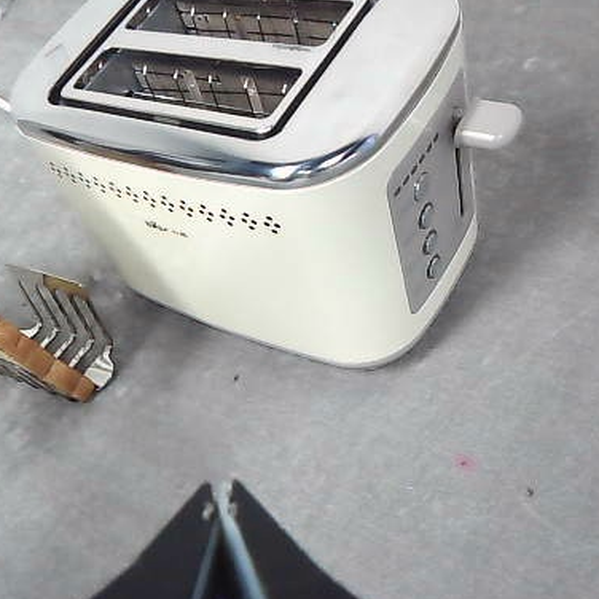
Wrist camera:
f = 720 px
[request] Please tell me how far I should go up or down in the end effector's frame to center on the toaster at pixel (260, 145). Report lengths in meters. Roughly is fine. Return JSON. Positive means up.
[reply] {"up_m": 0.05}
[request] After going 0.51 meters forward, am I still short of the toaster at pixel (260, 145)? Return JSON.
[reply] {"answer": false}
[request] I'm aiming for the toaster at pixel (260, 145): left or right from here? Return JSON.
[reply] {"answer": "right"}
